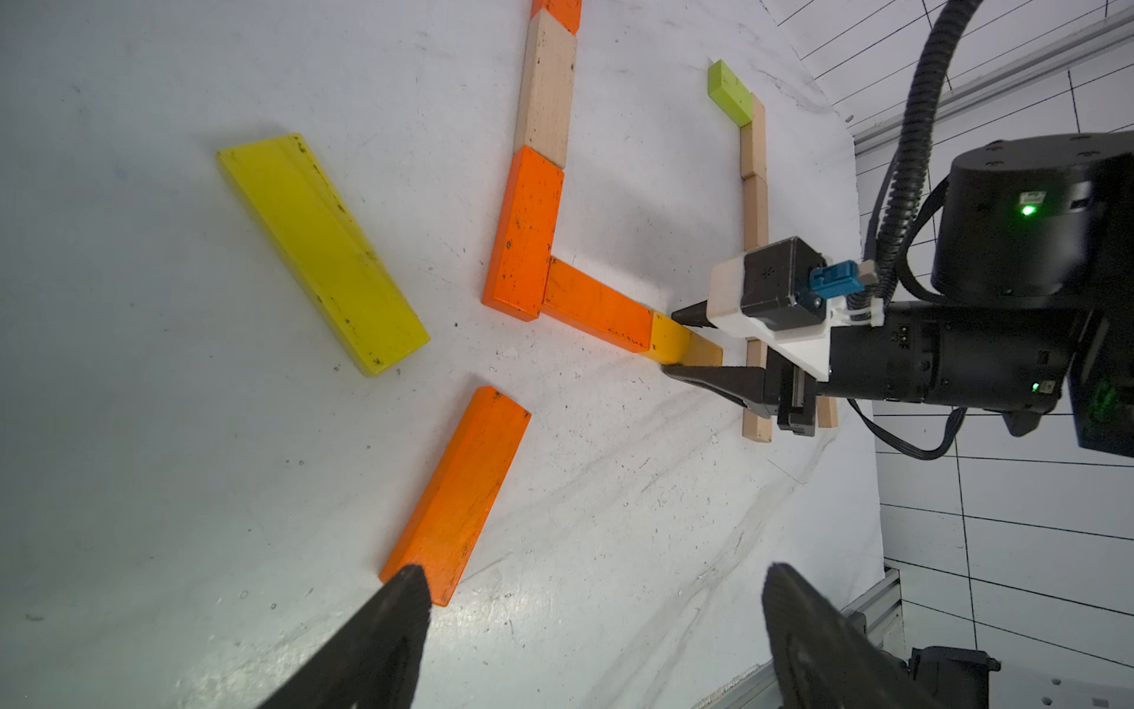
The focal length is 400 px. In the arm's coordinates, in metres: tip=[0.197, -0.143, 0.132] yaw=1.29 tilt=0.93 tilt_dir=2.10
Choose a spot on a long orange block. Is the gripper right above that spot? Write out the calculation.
Long orange block: pixel (455, 506)
Going straight down, the gripper lands at: (422, 510)
Gap right in the picture ~ 0.013 m
Gap up in the picture ~ 0.001 m
Picture right, in the arm's axes = (cos(yaw), sin(yaw)) = (cos(1.29), sin(1.29)) = (0.277, 0.961)
Picture up, in the arm's axes = (-sin(yaw), cos(yaw)) = (-0.961, 0.277)
Move = gap right * picture right + gap up * picture up = 0.013 * (0.277, 0.961) + 0.001 * (-0.961, 0.277) = (0.003, 0.013) m
New position = tip + move = (0.197, -0.143) + (0.003, 0.013) = (0.200, -0.130) m
Length of the move = sqrt(0.003**2 + 0.013**2) = 0.013 m
Lined up (within 0.02 m)? 0.013 < 0.02, so yes
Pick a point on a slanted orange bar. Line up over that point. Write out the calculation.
Slanted orange bar: pixel (580, 301)
Going straight down, the gripper lands at: (422, 510)
Gap right in the picture ~ 0.087 m
Gap up in the picture ~ 0.102 m
Picture right, in the arm's axes = (cos(yaw), sin(yaw)) = (cos(1.29), sin(1.29)) = (0.277, 0.961)
Picture up, in the arm's axes = (-sin(yaw), cos(yaw)) = (-0.961, 0.277)
Move = gap right * picture right + gap up * picture up = 0.087 * (0.277, 0.961) + 0.102 * (-0.961, 0.277) = (-0.074, 0.112) m
New position = tip + move = (0.197, -0.143) + (-0.074, 0.112) = (0.123, -0.031) m
Length of the move = sqrt((-0.074)**2 + 0.112**2) = 0.134 m
Lined up to begin with (within 0.02 m)? 0.134 >= 0.02, so no
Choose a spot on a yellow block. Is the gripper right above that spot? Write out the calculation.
Yellow block: pixel (293, 198)
Going straight down, the gripper lands at: (422, 510)
Gap right in the picture ~ -0.055 m
Gap up in the picture ~ 0.112 m
Picture right, in the arm's axes = (cos(yaw), sin(yaw)) = (cos(1.29), sin(1.29)) = (0.277, 0.961)
Picture up, in the arm's axes = (-sin(yaw), cos(yaw)) = (-0.961, 0.277)
Move = gap right * picture right + gap up * picture up = -0.055 * (0.277, 0.961) + 0.112 * (-0.961, 0.277) = (-0.123, -0.022) m
New position = tip + move = (0.197, -0.143) + (-0.123, -0.022) = (0.074, -0.165) m
Length of the move = sqrt((-0.123)**2 + (-0.022)**2) = 0.125 m
Lined up (within 0.02 m)? 0.125 >= 0.02, so no
